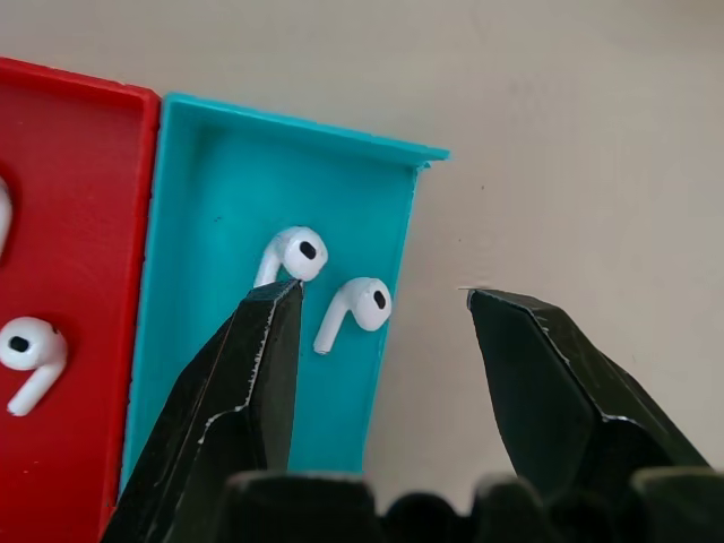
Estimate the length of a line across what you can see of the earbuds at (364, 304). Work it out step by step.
Physical size ~ 2.4 cm
Edge pixels: (321, 325), (390, 293)
Size in the image = sqrt((390 - 321)**2 + (325 - 293)**2) = 76 px
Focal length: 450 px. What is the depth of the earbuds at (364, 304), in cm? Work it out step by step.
Depth = focal length * physical size / size in the image = 450 * 2.4 / 76 = 14.2 cm
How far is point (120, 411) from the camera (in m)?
0.12
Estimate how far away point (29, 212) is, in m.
0.12
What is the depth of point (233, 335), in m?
0.07
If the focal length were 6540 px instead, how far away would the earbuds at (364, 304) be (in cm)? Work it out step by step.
Depth = focal length * physical size / size in the image = 6540 * 2.4 / 76 = 206.5 cm
